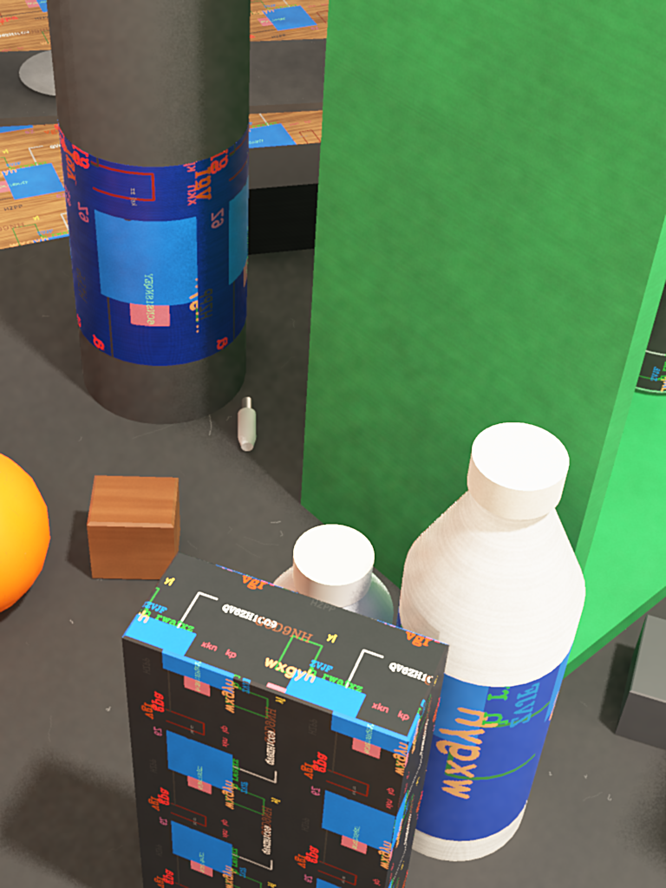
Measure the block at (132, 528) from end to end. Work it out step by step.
True size ~ 4.7 cm
Edge pixels: (132, 578), (134, 477)
Apparent size = sqrt((134 - 132)**2 + (578 - 477)**2) = 101 px
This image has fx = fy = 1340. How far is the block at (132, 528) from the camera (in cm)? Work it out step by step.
Distance = focal length * true size / apparent size = 1340 * 4.7 / 101 = 62.4 cm
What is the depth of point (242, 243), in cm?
65.8
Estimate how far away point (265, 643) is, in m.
0.386
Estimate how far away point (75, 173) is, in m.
0.612
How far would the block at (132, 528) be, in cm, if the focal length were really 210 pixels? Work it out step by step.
Distance = focal length * true size / apparent size = 210 * 4.7 / 101 = 9.8 cm
